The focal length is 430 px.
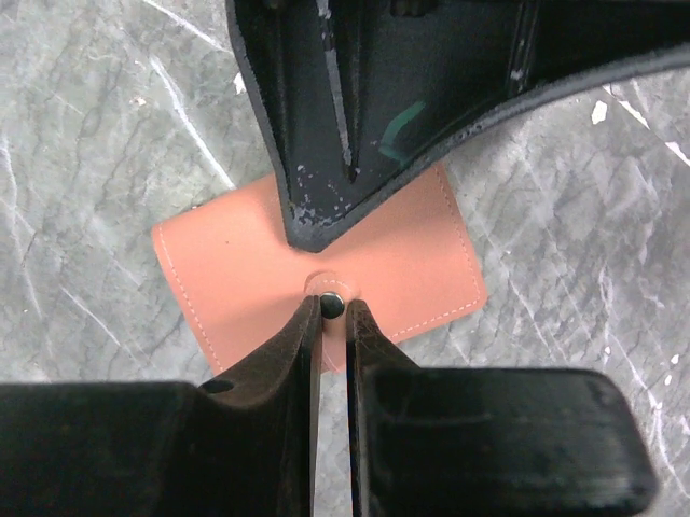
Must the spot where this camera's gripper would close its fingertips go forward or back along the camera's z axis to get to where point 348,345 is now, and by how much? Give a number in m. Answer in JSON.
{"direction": "back", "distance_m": 0.050}

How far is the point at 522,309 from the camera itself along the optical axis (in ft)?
0.606

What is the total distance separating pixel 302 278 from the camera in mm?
151

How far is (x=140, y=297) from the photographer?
0.168 meters

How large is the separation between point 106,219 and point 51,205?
2.0 cm

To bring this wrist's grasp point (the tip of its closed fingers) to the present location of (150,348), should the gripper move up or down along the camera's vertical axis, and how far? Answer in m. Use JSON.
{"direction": "down", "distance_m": 0.021}

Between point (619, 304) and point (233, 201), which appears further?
point (619, 304)

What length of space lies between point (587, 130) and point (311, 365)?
15.4 centimetres

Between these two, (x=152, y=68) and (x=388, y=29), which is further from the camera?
(x=152, y=68)

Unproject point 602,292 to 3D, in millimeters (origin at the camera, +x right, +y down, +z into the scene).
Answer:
(111, 16, 187)

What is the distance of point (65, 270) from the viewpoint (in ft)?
0.534

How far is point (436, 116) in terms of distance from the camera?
0.098 m

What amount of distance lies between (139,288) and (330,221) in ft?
0.295

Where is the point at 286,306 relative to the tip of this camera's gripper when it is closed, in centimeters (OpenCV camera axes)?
(-2.1, 0.1, 0.2)

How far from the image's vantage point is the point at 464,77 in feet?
0.300

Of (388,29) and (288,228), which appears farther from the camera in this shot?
(288,228)

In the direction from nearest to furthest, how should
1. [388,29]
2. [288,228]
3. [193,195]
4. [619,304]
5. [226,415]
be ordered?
[226,415]
[388,29]
[288,228]
[193,195]
[619,304]

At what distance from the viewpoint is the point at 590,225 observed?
180mm

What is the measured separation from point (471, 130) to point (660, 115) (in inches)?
5.44

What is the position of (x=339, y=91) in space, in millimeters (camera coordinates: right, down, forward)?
(-3, -38, 97)

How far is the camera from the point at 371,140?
10.9 centimetres

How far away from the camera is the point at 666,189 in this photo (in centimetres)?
18.1

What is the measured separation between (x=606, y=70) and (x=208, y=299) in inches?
5.18

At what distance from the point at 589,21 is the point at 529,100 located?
0.65 inches

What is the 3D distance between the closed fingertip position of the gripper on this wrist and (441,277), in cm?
3.6

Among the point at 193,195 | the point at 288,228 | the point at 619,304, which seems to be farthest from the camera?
the point at 619,304

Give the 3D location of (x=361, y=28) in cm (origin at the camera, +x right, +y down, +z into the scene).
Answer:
(0.2, -5.1, 9.5)
